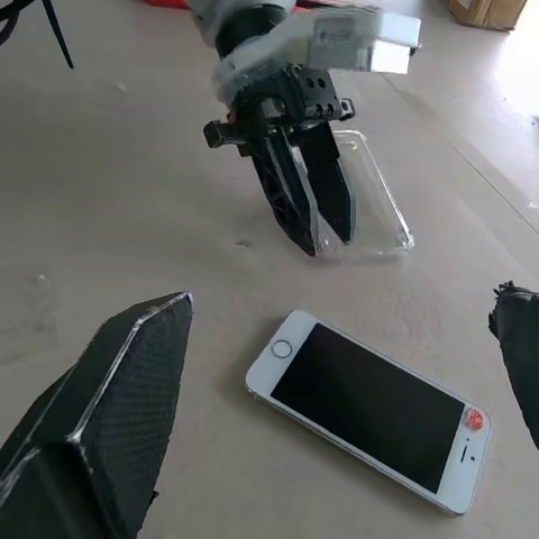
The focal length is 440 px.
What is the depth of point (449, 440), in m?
0.21
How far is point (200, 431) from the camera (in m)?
0.20
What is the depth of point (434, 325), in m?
0.26
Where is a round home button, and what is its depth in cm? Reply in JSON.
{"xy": [281, 348], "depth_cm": 23.1}
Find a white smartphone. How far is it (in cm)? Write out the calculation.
Location: (419, 432)
Endpoints: (268, 344), (478, 469)
Apparent size = √((478 - 268)² + (469 - 344)²) = 244 px
True size ≈ 11.8 cm
Distance = focal length × true size / apparent size = 440 × 11.8 / 244 = 21.3 cm
